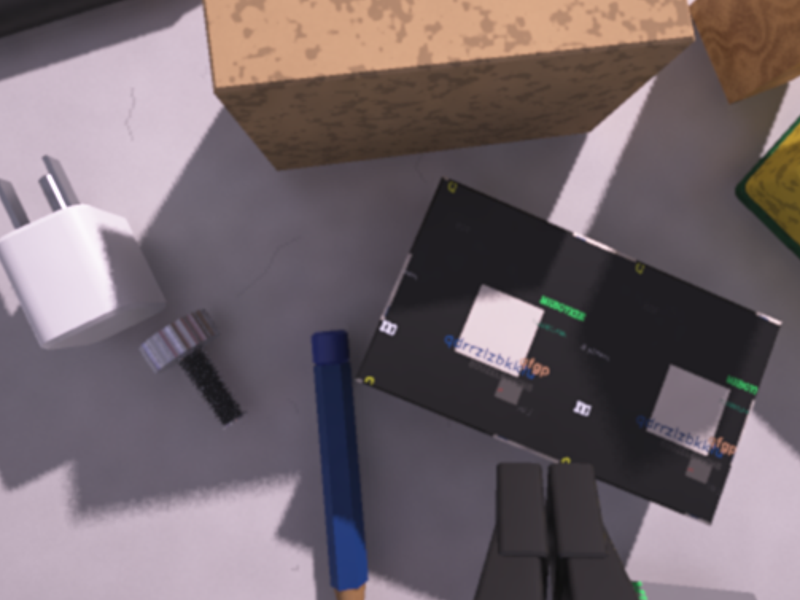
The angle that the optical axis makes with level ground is 89 degrees.
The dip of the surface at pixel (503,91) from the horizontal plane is 90 degrees.
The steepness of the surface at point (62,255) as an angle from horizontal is 0 degrees.
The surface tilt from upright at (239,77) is 88 degrees.
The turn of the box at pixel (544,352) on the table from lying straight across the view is 23 degrees.
